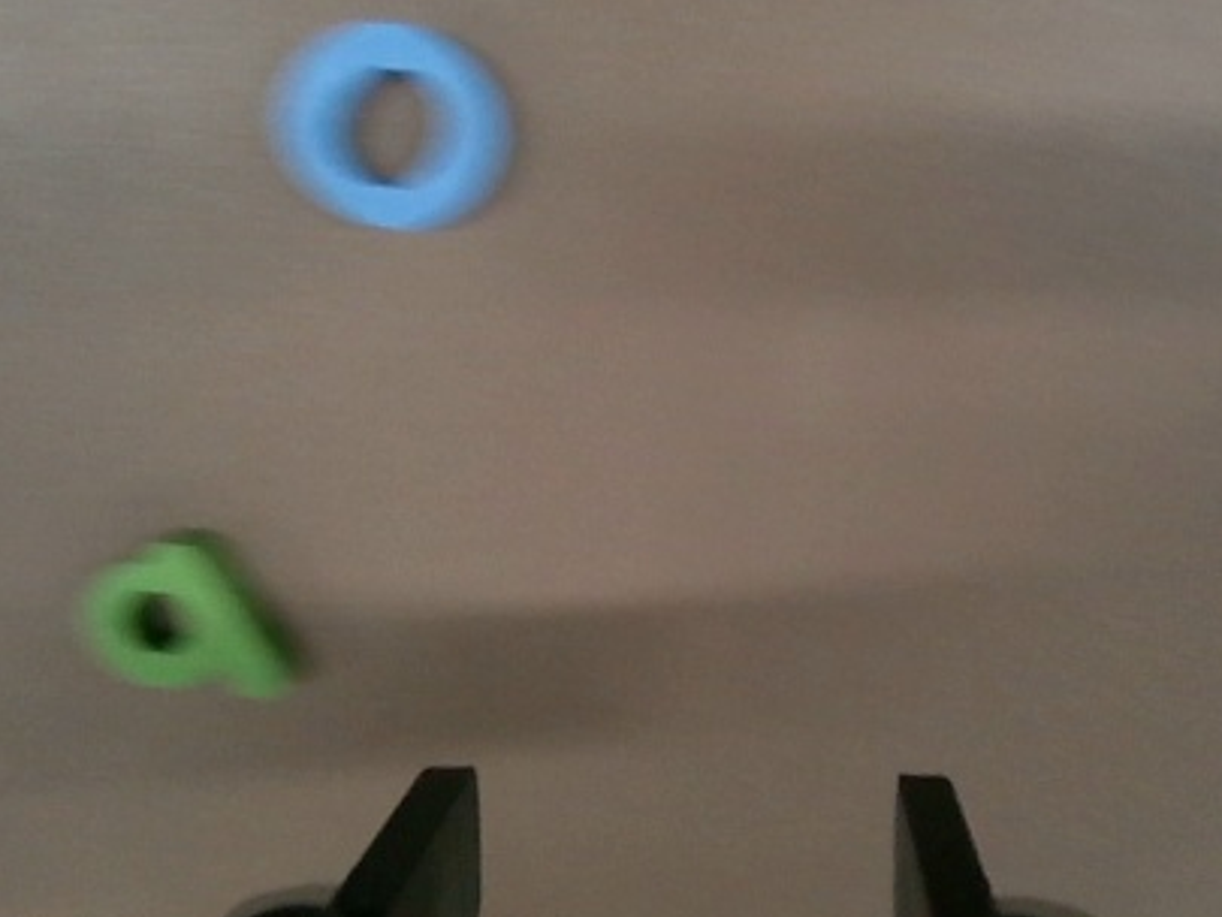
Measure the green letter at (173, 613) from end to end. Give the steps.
True size ≈ 3.1 cm
Edge pixels: (134, 557), (230, 692)
Size in pixels = sqrt((230 - 134)^2 + (692 - 557)^2) = 166 px
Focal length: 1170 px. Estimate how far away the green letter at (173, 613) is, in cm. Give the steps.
Depth = focal length * true size / size in pixels = 1170 * 3.1 / 166 = 21.8 cm
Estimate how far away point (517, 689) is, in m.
0.222
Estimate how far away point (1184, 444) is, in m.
0.228
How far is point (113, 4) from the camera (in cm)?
18.7
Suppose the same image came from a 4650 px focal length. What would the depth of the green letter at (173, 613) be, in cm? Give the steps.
Depth = focal length * true size / size in pixels = 4650 * 3.1 / 166 = 86.8 cm
